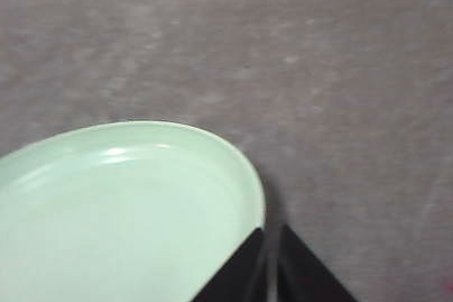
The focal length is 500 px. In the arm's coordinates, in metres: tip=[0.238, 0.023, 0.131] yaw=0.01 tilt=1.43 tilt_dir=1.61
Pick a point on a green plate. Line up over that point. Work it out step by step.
Green plate: pixel (82, 246)
Going straight down, the gripper lands: below the picture
Offset right in the picture ≈ -0.127 m
Offset up in the picture ≈ 0.123 m
Picture right, in the arm's axes = (cos(yaw), sin(yaw)) = (cos(0.01), sin(0.01)) = (1.000, 0.010)
Picture up, in the arm's axes = (-sin(yaw), cos(yaw)) = (-0.010, 1.000)
Move = offset right * picture right + offset up * picture up = -0.127 * (1.000, 0.010) + 0.123 * (-0.010, 1.000) = (-0.128, 0.122) m
New position = tip + move = (0.238, 0.023) + (-0.128, 0.122) = (0.110, 0.145) m
Length of the move = sqrt((-0.128)^2 + 0.122^2) = 0.177 m
Lined up to begin with (within 0.02 m)? 0.177 >= 0.02, so no
